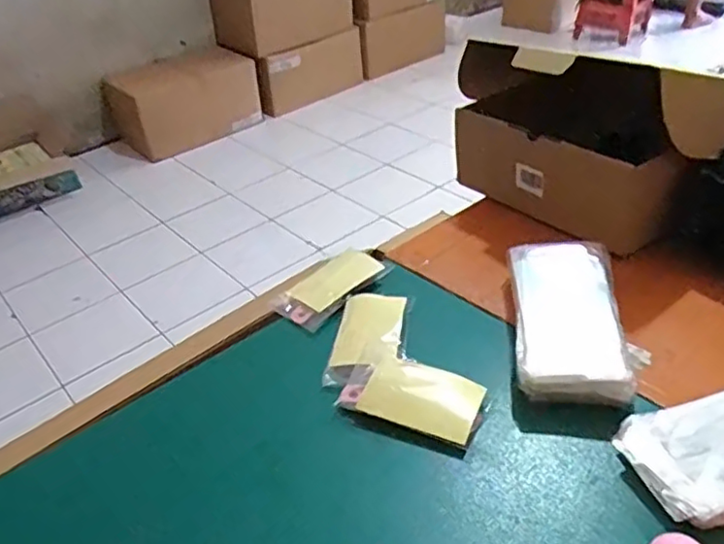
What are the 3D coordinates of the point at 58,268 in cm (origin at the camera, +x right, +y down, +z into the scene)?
(-102.8, -1.2, 212.9)

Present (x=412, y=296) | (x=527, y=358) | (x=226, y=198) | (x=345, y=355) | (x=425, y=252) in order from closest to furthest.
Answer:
1. (x=527, y=358)
2. (x=345, y=355)
3. (x=412, y=296)
4. (x=425, y=252)
5. (x=226, y=198)

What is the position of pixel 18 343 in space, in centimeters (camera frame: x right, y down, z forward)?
(-103.7, 21.6, 189.7)

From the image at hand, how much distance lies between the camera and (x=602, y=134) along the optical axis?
0.633 metres

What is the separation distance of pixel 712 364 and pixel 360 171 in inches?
83.77

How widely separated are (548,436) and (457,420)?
0.070 m

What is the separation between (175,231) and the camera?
93.04 inches

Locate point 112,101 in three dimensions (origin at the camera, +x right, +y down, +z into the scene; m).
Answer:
(-0.990, -0.675, 2.488)

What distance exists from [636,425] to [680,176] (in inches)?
10.66

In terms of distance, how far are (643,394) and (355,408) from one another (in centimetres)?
22.9

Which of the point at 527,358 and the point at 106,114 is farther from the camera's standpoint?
the point at 106,114

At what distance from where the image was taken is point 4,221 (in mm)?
2393

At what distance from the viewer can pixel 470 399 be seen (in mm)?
507

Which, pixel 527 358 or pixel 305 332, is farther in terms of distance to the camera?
pixel 305 332

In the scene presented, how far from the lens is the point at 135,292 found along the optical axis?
2066 mm

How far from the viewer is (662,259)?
641 millimetres

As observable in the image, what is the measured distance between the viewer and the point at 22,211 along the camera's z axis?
2.420 meters

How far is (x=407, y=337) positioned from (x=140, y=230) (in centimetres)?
198.0

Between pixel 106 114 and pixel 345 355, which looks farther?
pixel 106 114

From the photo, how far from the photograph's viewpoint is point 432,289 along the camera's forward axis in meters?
0.634

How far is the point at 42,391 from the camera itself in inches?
68.24

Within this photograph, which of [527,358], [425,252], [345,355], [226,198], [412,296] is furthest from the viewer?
[226,198]

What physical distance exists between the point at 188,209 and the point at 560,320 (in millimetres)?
2064
